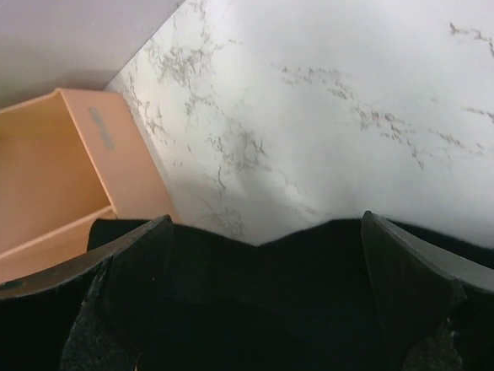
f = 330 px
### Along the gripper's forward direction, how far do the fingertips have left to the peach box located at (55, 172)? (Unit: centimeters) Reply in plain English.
Depth-wise, along the approach, the peach box located at (55, 172) lies in front of the fingers by 6.6 cm.

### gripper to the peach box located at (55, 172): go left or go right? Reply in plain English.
Relative to the end effector, the peach box located at (55, 172) falls on the left.

